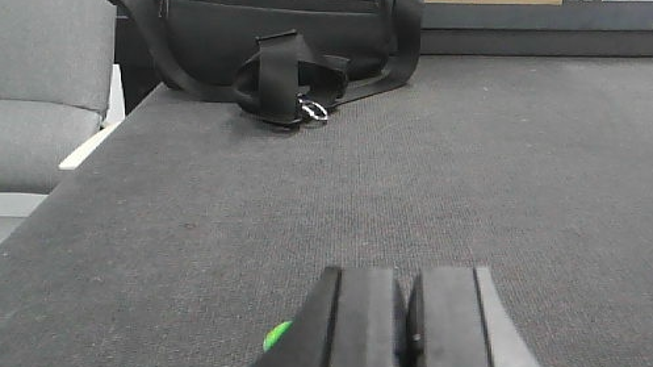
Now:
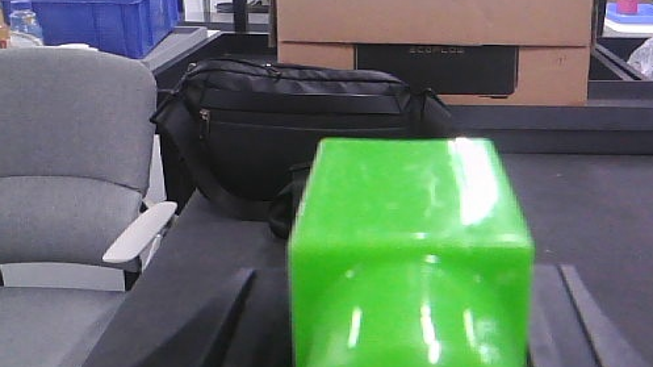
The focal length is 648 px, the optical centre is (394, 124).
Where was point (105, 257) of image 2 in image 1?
[62, 164]
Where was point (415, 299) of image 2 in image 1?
out of view
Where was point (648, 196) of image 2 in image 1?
[624, 84]
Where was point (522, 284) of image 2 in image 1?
moved
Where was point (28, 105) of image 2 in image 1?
out of view
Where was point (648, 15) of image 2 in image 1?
out of view
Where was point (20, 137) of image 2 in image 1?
out of view
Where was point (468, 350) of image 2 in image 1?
out of view
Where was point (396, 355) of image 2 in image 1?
out of view
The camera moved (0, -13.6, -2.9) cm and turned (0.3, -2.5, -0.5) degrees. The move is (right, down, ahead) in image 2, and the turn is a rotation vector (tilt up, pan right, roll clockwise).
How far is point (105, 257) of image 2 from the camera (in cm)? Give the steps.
Match in image 1: (62, 164)
Lens distortion: small
With the camera's turn undone = (62, 164) rotated by (-0.3, 2.5, 0.5) degrees = (96, 164)
Disparity in y = 164 - 257 = -93 px
Pixels from centre = 164 - 124 = 40 px
Depth = (focal length * move down - pixels from centre * move ahead) / disparity = (648 * (-13.6) - 40 * (-2.9)) / (-93) = (-8812.8 - (-116)) / (-93) = -8696.8 / (-93) = 93.5 cm
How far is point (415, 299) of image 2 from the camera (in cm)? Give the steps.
Match in image 1: out of view, so can't triangulate
Depth by eye ~ 7.8 cm
